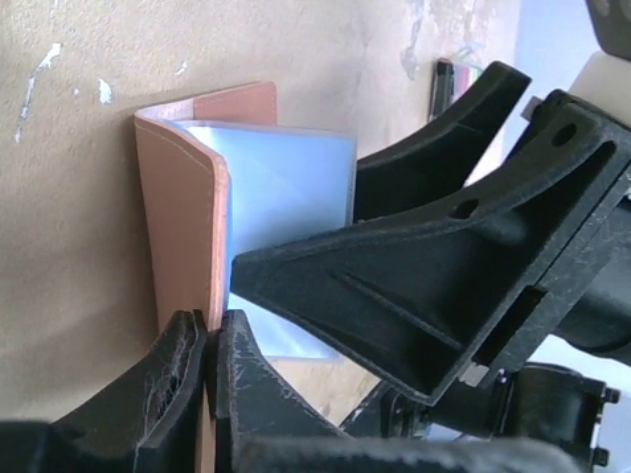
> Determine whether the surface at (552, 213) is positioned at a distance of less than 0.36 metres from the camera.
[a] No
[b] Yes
b
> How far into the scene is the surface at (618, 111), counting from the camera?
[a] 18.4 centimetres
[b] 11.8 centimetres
a
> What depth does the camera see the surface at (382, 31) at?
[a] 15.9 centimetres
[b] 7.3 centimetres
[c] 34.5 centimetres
c
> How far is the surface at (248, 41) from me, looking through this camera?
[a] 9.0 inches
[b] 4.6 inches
a
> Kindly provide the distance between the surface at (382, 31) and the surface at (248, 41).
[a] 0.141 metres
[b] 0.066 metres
a
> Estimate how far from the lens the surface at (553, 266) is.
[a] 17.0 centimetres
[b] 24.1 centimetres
a
